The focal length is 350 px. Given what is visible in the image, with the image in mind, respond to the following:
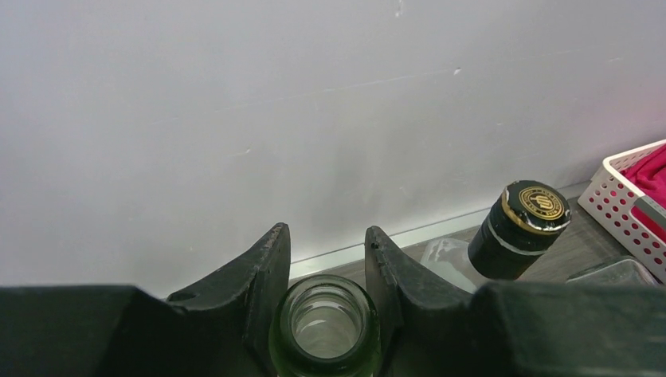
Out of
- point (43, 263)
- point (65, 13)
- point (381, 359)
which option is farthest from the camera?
point (43, 263)

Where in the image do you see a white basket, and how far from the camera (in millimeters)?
[632, 193], 428 millimeters

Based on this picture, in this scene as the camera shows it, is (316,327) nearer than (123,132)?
Yes

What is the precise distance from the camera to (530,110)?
1.226ft

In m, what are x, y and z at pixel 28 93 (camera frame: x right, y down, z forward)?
(-0.180, -0.056, 0.201)

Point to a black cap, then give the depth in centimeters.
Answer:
[523,229], 14.4 centimeters

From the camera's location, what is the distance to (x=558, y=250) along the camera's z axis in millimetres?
454

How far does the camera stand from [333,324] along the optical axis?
96 mm

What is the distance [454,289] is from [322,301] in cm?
3.7

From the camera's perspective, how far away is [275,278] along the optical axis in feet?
0.364

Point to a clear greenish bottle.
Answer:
[326, 327]

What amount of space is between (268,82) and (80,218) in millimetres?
195

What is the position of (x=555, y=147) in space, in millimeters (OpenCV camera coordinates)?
(292, -53, 450)

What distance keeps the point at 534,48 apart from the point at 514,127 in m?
0.100

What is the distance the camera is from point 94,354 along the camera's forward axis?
0.033m

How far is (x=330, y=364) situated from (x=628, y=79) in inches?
19.11

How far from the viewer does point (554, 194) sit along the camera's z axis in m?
0.149

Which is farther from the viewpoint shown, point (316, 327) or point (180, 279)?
point (180, 279)

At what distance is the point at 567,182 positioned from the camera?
1.749ft

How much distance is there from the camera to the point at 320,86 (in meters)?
0.264
